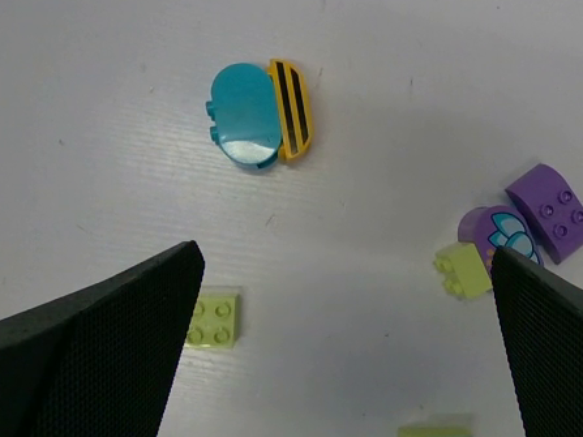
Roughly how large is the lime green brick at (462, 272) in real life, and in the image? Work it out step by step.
Real span ≈ 3.6 cm
Opposite edges: (450, 245), (473, 298)
Apparent span = √((473 − 450)² + (298 − 245)²) = 58 px
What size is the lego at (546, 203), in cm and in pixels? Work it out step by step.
Real span ≈ 5.9 cm
Opposite edges: (527, 174), (577, 249)
Apparent span = √((577 − 527)² + (249 − 174)²) = 90 px
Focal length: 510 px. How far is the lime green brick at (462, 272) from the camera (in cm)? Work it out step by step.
Depth = focal length × real span ÷ apparent span = 510 × 3.6 ÷ 58 = 31.7 cm
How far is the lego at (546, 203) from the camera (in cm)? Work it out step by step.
Depth = focal length × real span ÷ apparent span = 510 × 5.9 ÷ 90 = 33.4 cm
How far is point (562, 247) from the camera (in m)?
0.331
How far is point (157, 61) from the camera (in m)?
0.338
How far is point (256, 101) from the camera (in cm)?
31.3
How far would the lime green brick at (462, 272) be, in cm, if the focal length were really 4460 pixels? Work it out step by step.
Depth = focal length × real span ÷ apparent span = 4460 × 3.6 ÷ 58 = 276.8 cm
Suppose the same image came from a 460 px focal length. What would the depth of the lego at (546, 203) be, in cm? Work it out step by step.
Depth = focal length × real span ÷ apparent span = 460 × 5.9 ÷ 90 = 30.2 cm
